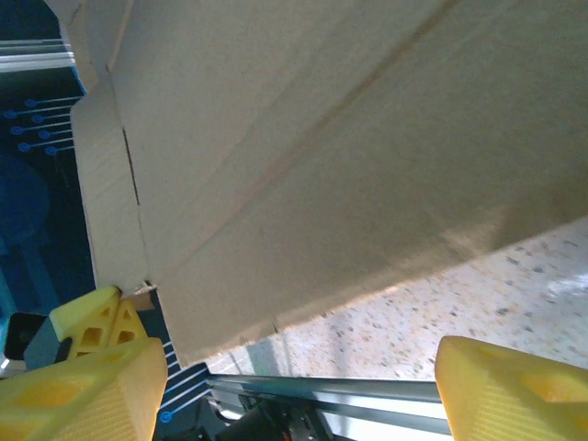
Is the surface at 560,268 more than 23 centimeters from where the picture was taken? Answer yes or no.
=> no
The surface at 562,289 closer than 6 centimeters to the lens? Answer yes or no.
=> no
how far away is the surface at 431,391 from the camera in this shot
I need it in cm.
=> It's 18.2 centimeters away.
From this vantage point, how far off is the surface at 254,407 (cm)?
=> 38.9 centimeters, roughly.
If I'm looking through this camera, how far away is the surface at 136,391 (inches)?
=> Close to 3.1 inches.
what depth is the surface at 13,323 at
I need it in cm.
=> 25.7 centimeters from the camera.
